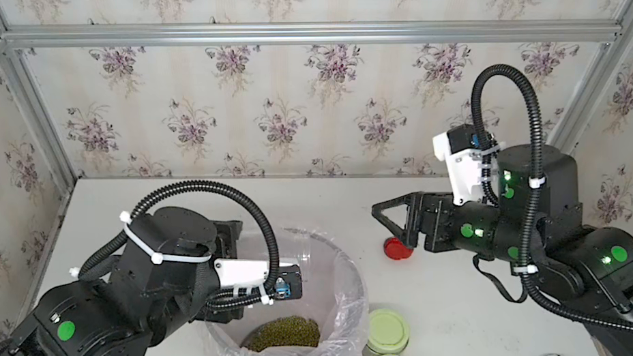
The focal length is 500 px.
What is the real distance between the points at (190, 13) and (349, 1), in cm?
30.8
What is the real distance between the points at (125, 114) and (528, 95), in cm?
91.8
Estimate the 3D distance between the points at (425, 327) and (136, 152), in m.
0.784
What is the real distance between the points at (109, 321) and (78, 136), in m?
0.902
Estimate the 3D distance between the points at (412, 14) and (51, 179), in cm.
89.8
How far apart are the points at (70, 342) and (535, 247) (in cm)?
41.9
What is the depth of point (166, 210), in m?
0.441
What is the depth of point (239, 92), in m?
1.099
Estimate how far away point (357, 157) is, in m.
1.231
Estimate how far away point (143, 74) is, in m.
1.060
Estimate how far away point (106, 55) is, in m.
1.022
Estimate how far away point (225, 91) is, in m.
1.095
